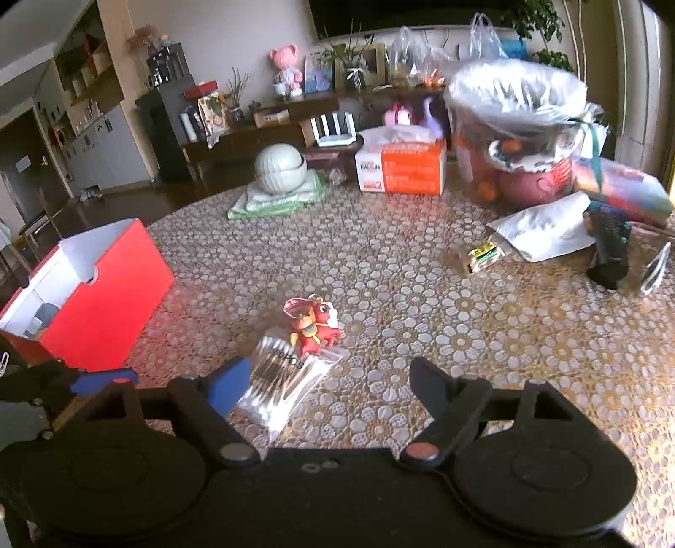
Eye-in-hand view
I need to know if the cotton-swab bag at <287, 379> is closer than 50 centimetres to the camera.
Yes.
I need to know if point <379, 349> is closer than 14 centimetres to the camera.
No.
I need to know if point <350, 217> is closer than 100 centimetres to the camera.
Yes.
I need to know if point <214, 428> is closer than 3 centimetres to the camera.
No.
I need to know if point <505, 199> is closer than 22 centimetres to the camera.
No.
I need to know if point <433, 154> is closer than 60 centimetres to the camera.
Yes.
Determine the additional camera distance of point <284, 207> over point <135, 367>. Report lengths in centimetres.
18.7
